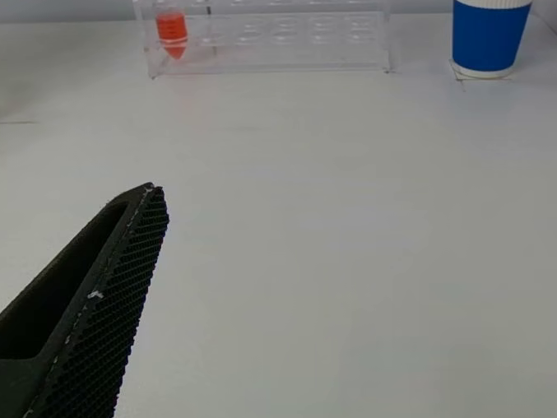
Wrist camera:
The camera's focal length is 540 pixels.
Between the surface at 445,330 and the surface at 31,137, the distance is 0.367 m.
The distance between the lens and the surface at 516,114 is 0.435 m.
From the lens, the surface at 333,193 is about 0.364 m away.
